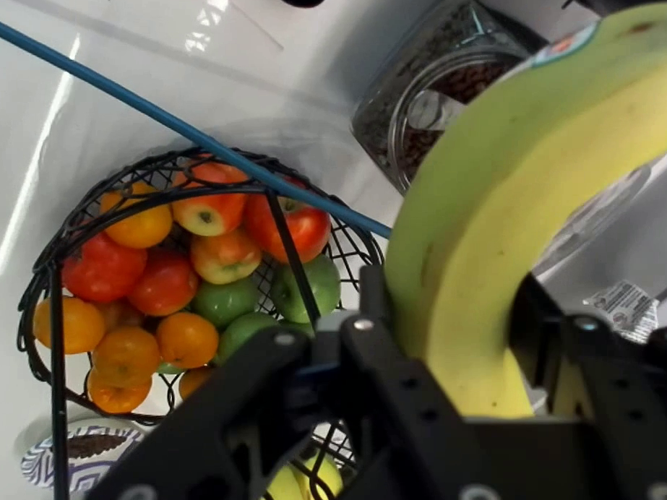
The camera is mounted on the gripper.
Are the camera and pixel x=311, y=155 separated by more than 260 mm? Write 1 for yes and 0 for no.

1

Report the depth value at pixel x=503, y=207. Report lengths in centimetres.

12.4 cm

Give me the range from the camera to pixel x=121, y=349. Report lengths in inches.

17.7 in

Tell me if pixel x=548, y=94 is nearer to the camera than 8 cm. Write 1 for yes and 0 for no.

0

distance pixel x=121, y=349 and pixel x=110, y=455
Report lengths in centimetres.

30.3 cm

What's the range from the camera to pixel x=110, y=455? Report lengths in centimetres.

67.5 cm

